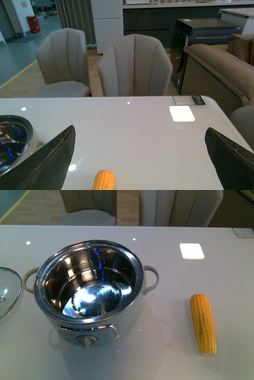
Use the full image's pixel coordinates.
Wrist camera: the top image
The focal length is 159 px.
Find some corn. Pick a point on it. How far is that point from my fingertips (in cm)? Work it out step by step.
Where the fingertips would meet: pixel (139, 132), depth: about 10.0 cm
Corn: pixel (104, 180), depth: about 36.9 cm
Forward = object depth - fingertip depth = 36.9 - 10.0 = 26.9 cm
Right of the fingertips: about -6.2 cm
Down from the fingertips: about 17.4 cm
Straight-line distance = sqrt(forward^2 + right^2 + down^2) = sqrt(26.9^2 + (-6.2)^2 + 17.4^2) = 32.6 cm
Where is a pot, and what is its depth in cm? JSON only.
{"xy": [12, 136], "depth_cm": 44.8}
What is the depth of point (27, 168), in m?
0.065
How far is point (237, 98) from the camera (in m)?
1.033
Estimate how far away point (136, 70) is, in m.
1.082
